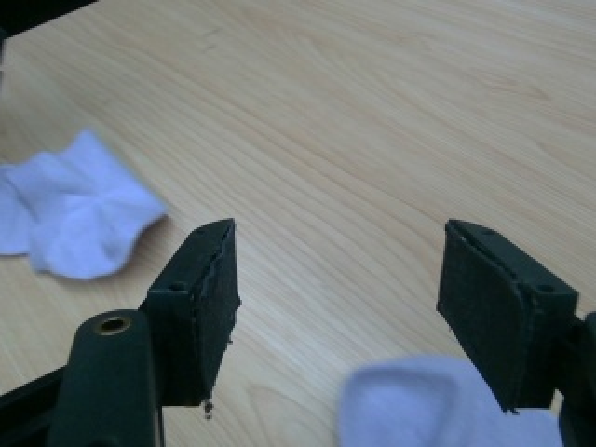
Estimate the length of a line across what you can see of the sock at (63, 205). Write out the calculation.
Real size ~ 7.9 cm
Endpoints: (15, 254), (112, 157)
Size in pixels = sqrt((112 - 15)**2 + (254 - 157)**2) = 137 px
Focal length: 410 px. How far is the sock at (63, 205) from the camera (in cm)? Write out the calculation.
Distance = focal length * real size / size in pixels = 410 * 7.9 / 137 = 23.6 cm
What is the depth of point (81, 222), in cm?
22.2
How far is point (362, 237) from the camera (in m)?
0.221
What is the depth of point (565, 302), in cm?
6.7
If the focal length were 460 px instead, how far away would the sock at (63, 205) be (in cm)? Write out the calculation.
Distance = focal length * real size / size in pixels = 460 * 7.9 / 137 = 26.5 cm
